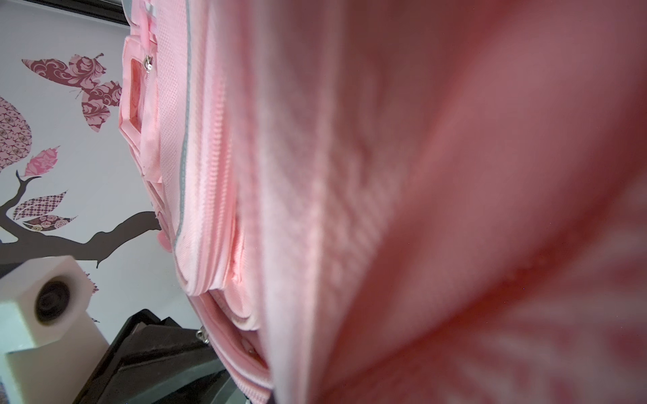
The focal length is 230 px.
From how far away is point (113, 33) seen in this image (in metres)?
0.595

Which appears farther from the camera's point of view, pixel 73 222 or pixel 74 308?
pixel 73 222

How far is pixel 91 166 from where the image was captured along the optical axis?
1.836ft

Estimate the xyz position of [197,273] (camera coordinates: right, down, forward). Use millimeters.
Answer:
(-59, 35, 112)

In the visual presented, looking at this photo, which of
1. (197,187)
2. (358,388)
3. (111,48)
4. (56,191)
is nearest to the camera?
(358,388)

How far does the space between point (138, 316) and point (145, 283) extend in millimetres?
566

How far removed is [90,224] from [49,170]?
136mm

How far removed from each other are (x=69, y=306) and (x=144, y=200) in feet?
2.026

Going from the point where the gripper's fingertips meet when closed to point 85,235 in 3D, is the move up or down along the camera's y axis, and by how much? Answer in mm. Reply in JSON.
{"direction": "down", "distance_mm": 36}

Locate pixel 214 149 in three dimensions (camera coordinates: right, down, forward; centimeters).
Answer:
(-4.0, -1.7, 8.8)

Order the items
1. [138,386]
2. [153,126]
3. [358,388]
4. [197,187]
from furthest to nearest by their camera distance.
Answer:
[153,126], [138,386], [197,187], [358,388]

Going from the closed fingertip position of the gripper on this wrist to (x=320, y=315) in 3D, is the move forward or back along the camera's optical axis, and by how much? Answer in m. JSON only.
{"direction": "back", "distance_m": 0.032}

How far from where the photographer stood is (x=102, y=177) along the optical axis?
1.881 feet

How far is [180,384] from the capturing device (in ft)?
0.420

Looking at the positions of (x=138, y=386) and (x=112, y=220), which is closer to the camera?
(x=138, y=386)

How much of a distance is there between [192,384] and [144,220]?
627 millimetres

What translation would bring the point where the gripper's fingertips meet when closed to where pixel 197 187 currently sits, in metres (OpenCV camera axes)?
(-0.052, -0.054, 0.002)

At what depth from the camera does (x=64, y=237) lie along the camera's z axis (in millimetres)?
524

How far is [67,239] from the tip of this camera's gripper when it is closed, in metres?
0.726

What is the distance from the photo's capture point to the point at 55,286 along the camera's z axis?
117 mm

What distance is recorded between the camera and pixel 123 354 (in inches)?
5.56

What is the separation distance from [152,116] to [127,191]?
54.5 centimetres

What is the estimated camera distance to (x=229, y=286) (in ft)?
0.380

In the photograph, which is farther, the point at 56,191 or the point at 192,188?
the point at 56,191

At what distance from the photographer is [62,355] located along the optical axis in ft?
0.415

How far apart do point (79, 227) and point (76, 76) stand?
0.341m

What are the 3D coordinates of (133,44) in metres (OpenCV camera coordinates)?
(-0.174, -0.135, 0.215)
